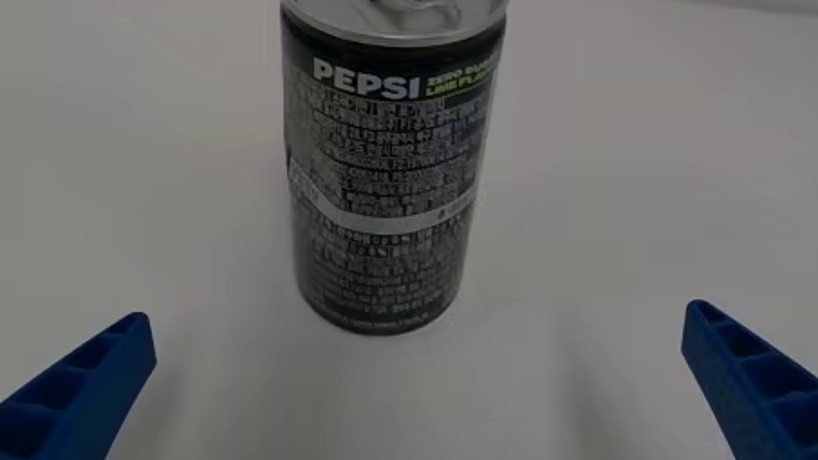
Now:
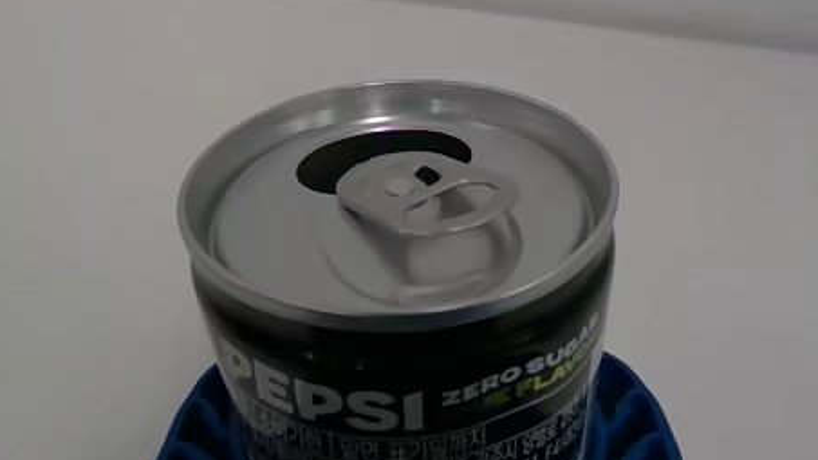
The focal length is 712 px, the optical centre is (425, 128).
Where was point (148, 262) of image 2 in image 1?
[212, 142]
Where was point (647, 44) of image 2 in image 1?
[612, 4]
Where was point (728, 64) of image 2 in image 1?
[680, 18]
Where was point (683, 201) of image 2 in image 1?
[637, 109]
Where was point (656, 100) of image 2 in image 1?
[618, 42]
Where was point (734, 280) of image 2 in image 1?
[675, 160]
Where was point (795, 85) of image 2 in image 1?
[736, 34]
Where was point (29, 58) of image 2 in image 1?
[106, 10]
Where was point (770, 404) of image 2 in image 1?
[698, 235]
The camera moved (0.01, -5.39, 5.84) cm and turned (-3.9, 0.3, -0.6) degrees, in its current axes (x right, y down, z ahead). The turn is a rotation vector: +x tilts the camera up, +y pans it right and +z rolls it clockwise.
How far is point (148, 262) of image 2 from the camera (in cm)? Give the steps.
In image 1: (212, 142)
Lens distortion: small
Without the rotation = (212, 142) rotated by (3.9, -0.3, 0.6) degrees = (208, 91)
Disparity in y = 91 - 262 = -171 px
Pixels from centre = 91 - 128 = -37 px
Depth = (focal length * move down - pixels from centre * move ahead) / disparity = (712 * (-5.39) - (-37) * 5.84) / (-171) = (-3837.68 - (-216.08)) / (-171) = -3621.6 / (-171) = 21.2 cm
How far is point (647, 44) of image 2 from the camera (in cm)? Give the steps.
In image 1: (612, 4)
Lens distortion: small
Without the rotation = (612, 4) rotated by (3.9, -0.3, 0.6) degrees = (612, -44)
Disparity in y = -44 - 44 = -88 px
Pixels from centre = -44 - 128 = -172 px
Depth = (focal length * move down - pixels from centre * move ahead) / disparity = (712 * (-5.39) - (-172) * 5.84) / (-88) = (-3837.68 - (-1004.48)) / (-88) = -2833.2 / (-88) = 32.2 cm
